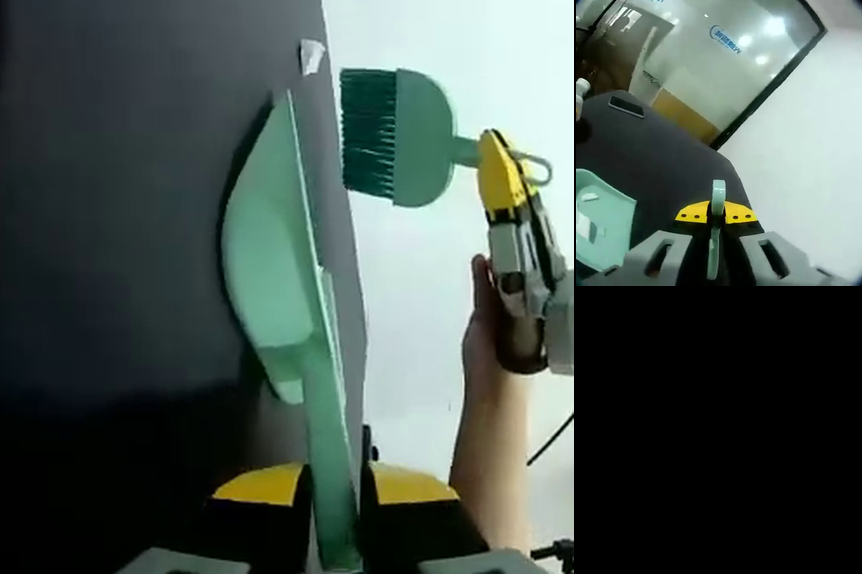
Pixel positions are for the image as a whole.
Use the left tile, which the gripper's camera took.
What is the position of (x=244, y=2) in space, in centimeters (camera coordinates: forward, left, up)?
(13.8, 2.6, 13.7)

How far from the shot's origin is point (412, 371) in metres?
1.057

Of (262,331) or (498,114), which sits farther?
(498,114)

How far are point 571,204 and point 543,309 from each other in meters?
0.582

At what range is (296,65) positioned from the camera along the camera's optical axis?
254 millimetres

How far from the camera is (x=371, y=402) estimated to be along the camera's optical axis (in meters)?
1.219

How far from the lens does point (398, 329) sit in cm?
93.1

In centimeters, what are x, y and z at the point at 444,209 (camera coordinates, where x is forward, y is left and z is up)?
(66.5, -30.5, 15.5)

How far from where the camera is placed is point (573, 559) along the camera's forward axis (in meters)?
0.567

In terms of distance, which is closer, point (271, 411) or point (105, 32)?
point (105, 32)

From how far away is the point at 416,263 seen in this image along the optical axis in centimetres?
77.0

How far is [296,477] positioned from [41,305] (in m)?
0.086

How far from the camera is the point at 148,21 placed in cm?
7.5

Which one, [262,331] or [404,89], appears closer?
[262,331]

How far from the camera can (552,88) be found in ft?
1.437

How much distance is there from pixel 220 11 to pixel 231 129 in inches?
2.05

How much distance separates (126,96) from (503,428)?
0.308 meters
